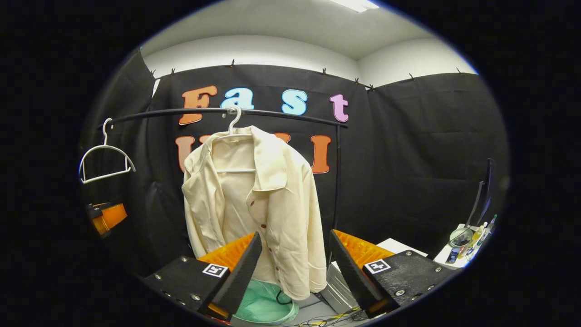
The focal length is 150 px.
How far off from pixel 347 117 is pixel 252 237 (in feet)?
4.153

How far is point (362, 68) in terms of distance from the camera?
57.12 inches

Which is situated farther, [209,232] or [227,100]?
[227,100]

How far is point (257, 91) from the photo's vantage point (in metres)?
0.920

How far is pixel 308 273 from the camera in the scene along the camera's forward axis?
0.288 metres

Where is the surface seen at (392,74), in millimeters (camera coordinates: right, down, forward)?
(1194, -1229, 1032)

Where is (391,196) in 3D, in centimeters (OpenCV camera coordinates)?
(90.2, 31.0, 104.9)

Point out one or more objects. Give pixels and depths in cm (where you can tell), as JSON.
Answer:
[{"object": "grey box", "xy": [337, 288]}, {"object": "hamper", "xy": [266, 307]}, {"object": "shirt", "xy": [254, 205], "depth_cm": 33.9}]

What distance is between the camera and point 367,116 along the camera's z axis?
3.947 ft

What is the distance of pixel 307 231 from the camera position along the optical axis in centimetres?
31.1

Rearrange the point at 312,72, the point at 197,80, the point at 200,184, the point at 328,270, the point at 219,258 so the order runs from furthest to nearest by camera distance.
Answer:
the point at 312,72
the point at 197,80
the point at 328,270
the point at 200,184
the point at 219,258

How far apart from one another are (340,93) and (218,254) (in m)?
1.414

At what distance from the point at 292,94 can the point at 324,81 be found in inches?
15.02

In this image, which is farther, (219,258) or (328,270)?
(328,270)

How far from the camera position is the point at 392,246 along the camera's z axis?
2.114 feet

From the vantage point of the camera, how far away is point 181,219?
87.7 cm

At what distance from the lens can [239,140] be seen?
371mm

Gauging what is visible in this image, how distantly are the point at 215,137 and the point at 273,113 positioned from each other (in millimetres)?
190
